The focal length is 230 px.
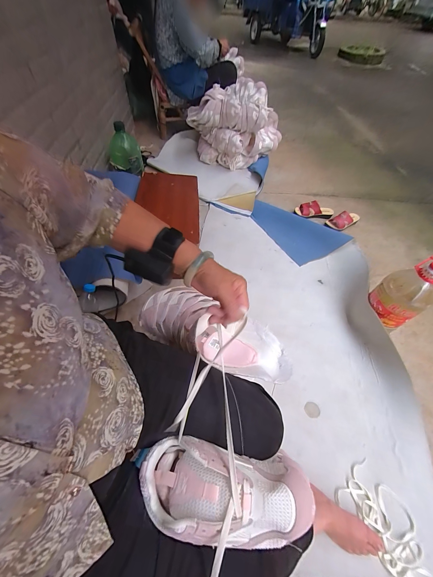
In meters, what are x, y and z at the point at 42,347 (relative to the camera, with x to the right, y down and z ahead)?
(-0.144, 0.049, 0.192)

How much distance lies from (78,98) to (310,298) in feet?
4.395

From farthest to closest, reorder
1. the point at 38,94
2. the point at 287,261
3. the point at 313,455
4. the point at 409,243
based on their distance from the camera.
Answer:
the point at 409,243
the point at 287,261
the point at 38,94
the point at 313,455

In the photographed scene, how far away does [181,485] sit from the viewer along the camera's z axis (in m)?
0.311

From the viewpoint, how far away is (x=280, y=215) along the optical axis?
1259mm

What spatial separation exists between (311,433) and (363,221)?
119.9cm

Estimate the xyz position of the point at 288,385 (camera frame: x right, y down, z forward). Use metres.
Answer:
(0.239, 0.324, 0.774)

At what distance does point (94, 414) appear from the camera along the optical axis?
257 millimetres

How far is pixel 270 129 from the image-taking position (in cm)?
141.2

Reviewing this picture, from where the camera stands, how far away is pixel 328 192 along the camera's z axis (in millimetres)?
1472

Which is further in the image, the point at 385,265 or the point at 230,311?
the point at 385,265

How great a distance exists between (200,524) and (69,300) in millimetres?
304

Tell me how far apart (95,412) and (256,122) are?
1528mm

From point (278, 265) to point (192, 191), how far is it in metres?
0.514

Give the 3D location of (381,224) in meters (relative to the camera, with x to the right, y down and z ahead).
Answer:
(0.949, -0.366, 1.335)

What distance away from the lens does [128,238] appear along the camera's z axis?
1.094 ft

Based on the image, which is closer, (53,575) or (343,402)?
(53,575)

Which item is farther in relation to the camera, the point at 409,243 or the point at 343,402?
the point at 409,243

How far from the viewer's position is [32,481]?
0.167 m

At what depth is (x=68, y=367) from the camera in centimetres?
20.8

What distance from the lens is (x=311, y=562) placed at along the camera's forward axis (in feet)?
1.788

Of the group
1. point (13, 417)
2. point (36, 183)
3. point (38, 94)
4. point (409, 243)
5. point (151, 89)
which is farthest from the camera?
point (151, 89)

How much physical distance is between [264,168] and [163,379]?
1537 millimetres
